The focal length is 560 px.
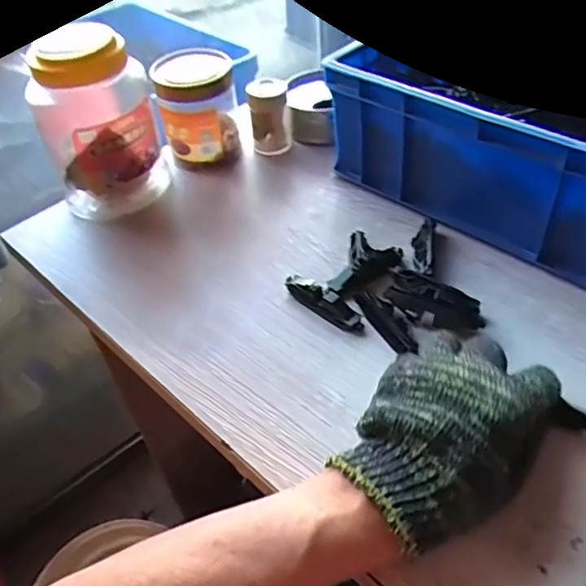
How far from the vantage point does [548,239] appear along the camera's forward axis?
1.536ft

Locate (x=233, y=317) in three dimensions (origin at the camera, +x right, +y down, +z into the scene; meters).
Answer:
(-0.053, 0.022, 0.501)

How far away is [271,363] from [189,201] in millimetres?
277

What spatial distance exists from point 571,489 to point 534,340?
0.380ft

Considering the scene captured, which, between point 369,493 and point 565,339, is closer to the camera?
point 369,493

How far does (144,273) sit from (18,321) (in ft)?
2.230

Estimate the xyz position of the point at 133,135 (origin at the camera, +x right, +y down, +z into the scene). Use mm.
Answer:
(-158, -156, 555)

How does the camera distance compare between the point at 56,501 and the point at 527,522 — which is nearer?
the point at 527,522

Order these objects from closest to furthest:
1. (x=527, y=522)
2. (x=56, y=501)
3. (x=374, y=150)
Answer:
1. (x=527, y=522)
2. (x=374, y=150)
3. (x=56, y=501)

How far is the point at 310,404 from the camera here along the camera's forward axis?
1.383 feet

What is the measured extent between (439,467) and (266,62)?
2558 millimetres

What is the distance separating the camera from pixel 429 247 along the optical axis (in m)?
0.505

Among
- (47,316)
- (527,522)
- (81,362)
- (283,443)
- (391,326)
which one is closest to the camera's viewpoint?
(527,522)

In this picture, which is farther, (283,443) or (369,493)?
(283,443)

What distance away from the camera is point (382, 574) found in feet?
1.055

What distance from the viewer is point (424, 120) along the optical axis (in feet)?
1.604

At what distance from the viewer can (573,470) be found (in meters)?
0.364

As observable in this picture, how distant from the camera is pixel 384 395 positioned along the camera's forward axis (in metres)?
0.359

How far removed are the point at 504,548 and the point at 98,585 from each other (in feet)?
0.762

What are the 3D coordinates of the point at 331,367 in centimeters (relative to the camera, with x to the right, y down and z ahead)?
(3.0, 5.9, 44.2)

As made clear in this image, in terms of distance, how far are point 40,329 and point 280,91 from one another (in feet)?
2.772

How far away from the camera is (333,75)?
0.529m

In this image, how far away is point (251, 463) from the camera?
15.27 inches
